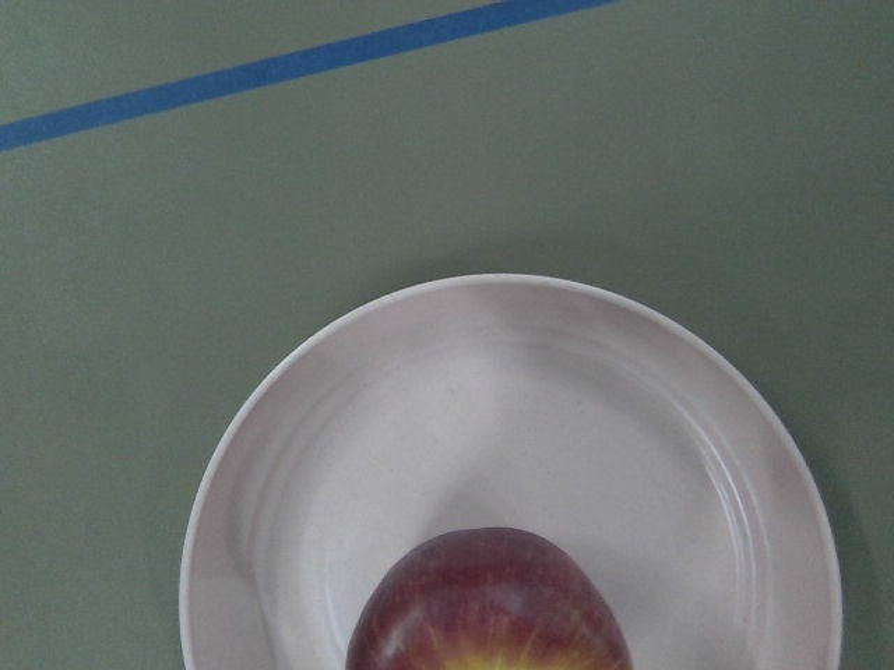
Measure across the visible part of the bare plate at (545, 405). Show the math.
Physical span ≈ 18.4 cm
Opposite edges: (206, 472), (808, 472)
Apparent span = 808 - 206 = 602 px
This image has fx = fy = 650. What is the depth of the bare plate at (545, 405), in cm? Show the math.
Depth = focal length · physical span / apparent span = 650 · 18.4 / 602 = 19.9 cm
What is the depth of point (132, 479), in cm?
23.2
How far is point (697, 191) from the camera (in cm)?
22.6
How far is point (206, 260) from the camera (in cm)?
23.5
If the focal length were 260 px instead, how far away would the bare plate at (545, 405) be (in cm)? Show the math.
Depth = focal length · physical span / apparent span = 260 · 18.4 / 602 = 7.9 cm
